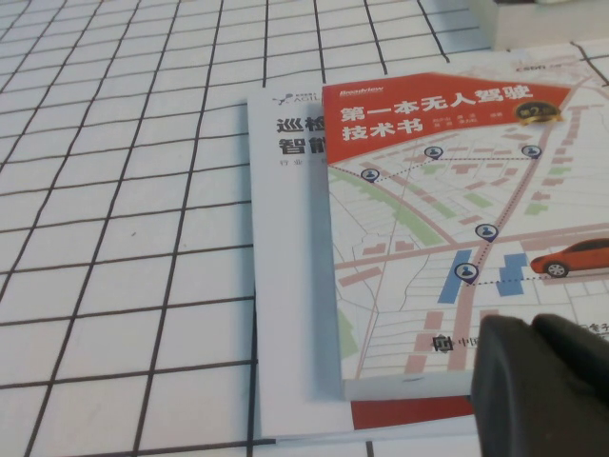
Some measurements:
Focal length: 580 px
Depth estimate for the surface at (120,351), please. Approx. 30.7 cm.
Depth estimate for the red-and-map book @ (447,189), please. Approx. 32.8 cm.
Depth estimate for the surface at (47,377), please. Approx. 30.3 cm.
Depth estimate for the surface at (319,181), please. Approx. 37.0 cm.
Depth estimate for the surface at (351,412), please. Approx. 25.0 cm.
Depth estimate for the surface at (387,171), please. Approx. 34.9 cm.
